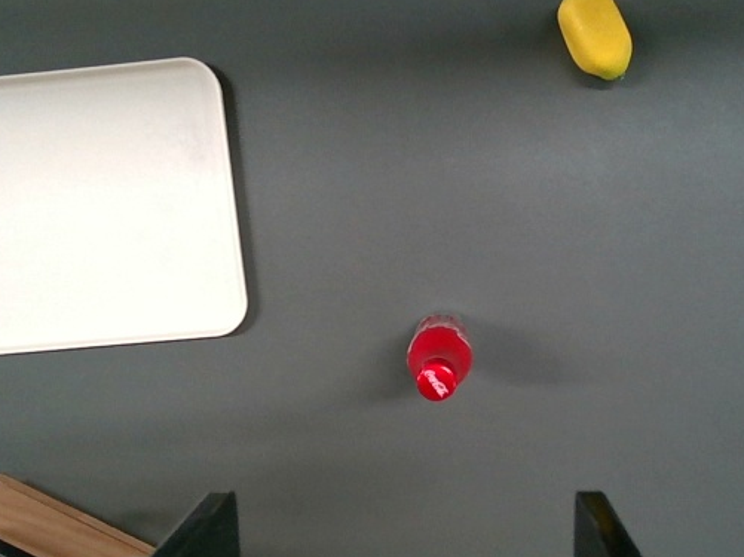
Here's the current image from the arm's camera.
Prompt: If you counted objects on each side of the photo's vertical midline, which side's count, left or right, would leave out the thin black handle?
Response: right

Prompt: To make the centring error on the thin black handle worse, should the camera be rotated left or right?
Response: right

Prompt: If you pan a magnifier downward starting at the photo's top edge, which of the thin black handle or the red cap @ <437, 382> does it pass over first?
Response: the red cap

